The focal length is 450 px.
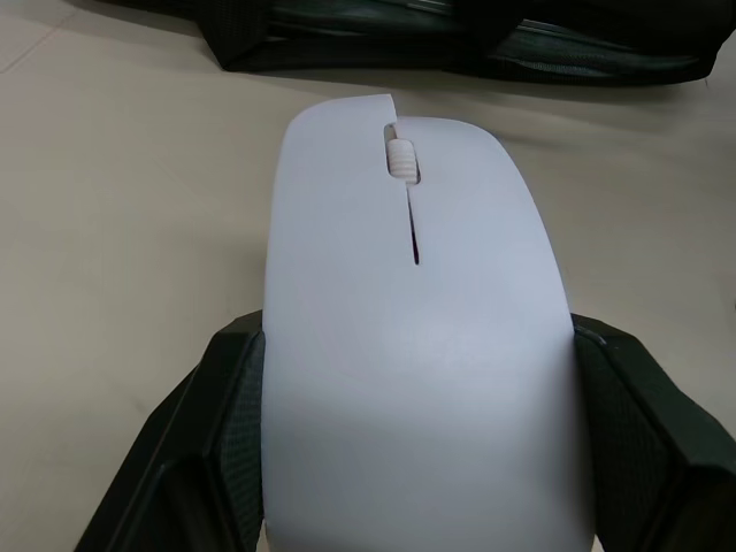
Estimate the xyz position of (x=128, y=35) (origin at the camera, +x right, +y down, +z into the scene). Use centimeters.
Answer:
(-13.8, -13.7, 25.4)

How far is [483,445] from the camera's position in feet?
0.23

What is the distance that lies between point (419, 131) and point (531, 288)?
0.05 m

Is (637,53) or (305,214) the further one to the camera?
(637,53)

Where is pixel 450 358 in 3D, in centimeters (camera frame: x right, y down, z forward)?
(1.3, 1.4, 7.4)

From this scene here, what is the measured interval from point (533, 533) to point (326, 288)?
0.168 ft

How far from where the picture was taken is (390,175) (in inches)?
3.84

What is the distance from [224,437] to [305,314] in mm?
26

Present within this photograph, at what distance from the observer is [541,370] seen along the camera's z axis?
0.08 meters

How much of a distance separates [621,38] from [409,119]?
17.0cm

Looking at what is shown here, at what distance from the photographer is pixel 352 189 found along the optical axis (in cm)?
9.5

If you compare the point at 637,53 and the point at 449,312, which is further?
the point at 637,53

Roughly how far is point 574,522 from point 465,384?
0.088ft

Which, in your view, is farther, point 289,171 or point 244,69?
point 244,69

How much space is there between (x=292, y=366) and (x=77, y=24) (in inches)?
11.46

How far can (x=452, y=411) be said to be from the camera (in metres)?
0.07

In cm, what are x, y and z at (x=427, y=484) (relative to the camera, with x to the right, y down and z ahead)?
(0.9, 3.2, 6.9)

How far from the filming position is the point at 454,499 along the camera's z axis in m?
0.07

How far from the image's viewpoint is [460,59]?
0.22 meters

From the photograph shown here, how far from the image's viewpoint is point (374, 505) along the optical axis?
6.9 centimetres

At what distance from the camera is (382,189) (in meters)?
0.10
